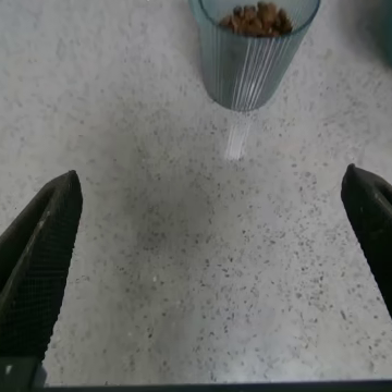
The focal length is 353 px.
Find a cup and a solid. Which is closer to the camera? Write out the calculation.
Cup: pixel (254, 60), depth ≈ 25.8 cm
Solid: pixel (256, 18), depth ≈ 31.3 cm
Comparison: 25.8 < 31.3
Closer to the camera: cup
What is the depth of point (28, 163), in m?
0.329
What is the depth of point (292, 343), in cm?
27.4
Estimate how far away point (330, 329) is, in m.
0.277
